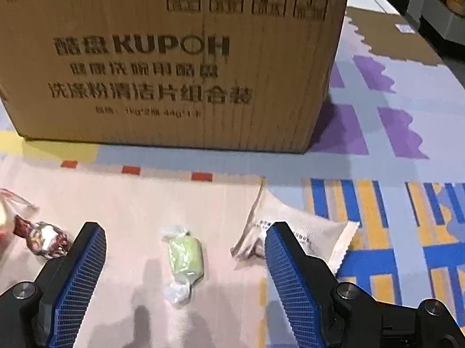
### If a lid made to fit the pale green sweet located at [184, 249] were put over the cardboard box located at [176, 28], would it be too small?
yes

### If the pale green sweet were set centered on the cardboard box located at [176, 28], would some of the cardboard box located at [176, 28] still show around it when seen from above?
yes

